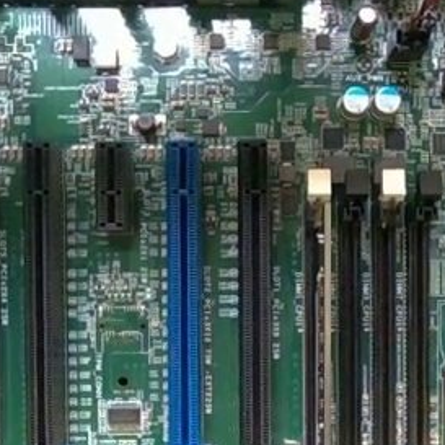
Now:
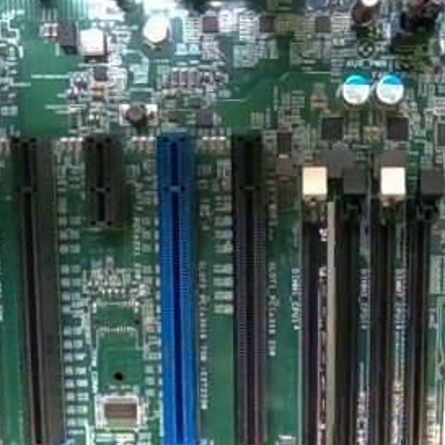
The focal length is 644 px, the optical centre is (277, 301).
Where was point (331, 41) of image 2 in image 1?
[331, 58]
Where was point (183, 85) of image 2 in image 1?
[191, 97]
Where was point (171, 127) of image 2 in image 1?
[179, 136]
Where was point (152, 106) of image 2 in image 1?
[161, 117]
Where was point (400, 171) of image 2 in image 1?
[400, 173]
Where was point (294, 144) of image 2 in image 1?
[297, 152]
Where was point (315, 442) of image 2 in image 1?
[318, 443]
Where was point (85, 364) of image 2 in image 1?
[89, 368]
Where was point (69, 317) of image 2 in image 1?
[74, 320]
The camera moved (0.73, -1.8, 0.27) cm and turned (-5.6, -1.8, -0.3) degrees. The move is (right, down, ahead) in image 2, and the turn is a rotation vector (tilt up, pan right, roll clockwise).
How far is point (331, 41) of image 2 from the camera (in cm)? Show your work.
Match in image 1: (331, 58)
Lens distortion: small
Corrected for the turn = (331, 58) rotated by (5.6, 1.8, 0.3) degrees = (356, -17)
Parallax in y = -17 - 41 = -58 px
Pixels from centre = -17 - 301 = -318 px
Depth = (focal length × move down - pixels from centre × move ahead) / parallax = (644 × (-1.8) - (-318) × 0.27) / (-58) = (-1159.2 - (-85.86)) / (-58) = -1073.34 / (-58) = 18.5 cm
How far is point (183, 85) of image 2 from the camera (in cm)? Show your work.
Match in image 1: (191, 97)
Lens distortion: small
Corrected for the turn = (191, 97) rotated by (5.6, 1.8, 0.3) degrees = (210, 26)
Parallax in y = 26 - 85 = -59 px
Pixels from centre = 26 - 301 = -275 px
Depth = (focal length × move down - pixels from centre × move ahead) / parallax = (644 × (-1.8) - (-275) × 0.27) / (-59) = (-1159.2 - (-74.25)) / (-59) = -1084.95 / (-59) = 18.4 cm
